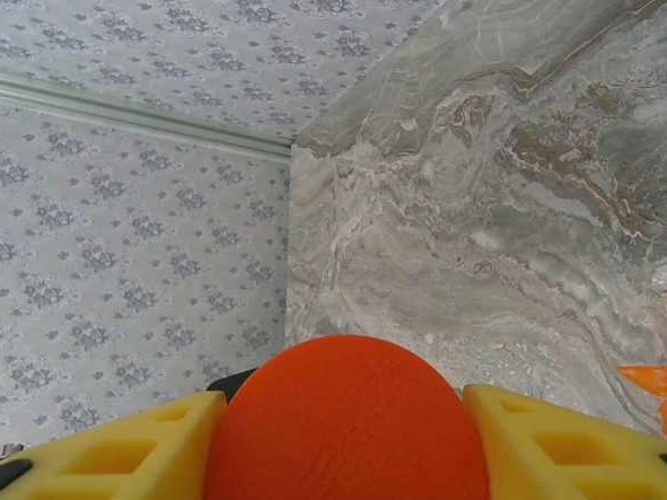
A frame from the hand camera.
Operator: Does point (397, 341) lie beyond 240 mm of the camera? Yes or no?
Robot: Yes.
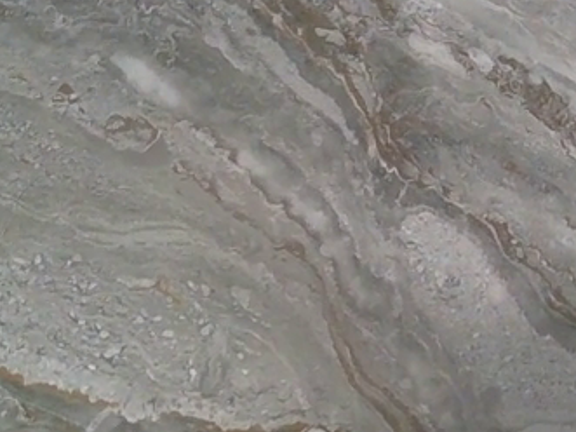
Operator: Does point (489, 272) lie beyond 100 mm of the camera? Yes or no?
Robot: Yes.
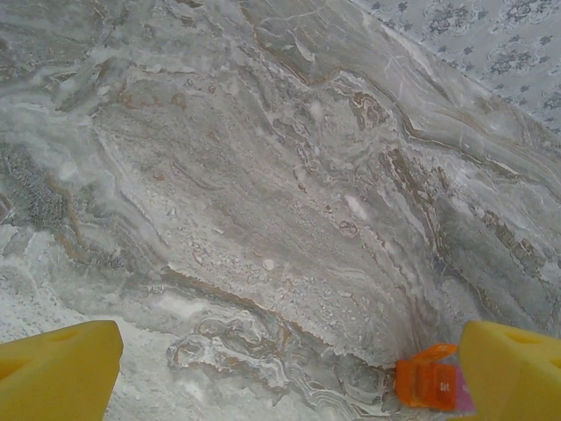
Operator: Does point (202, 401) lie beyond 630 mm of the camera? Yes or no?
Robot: No.
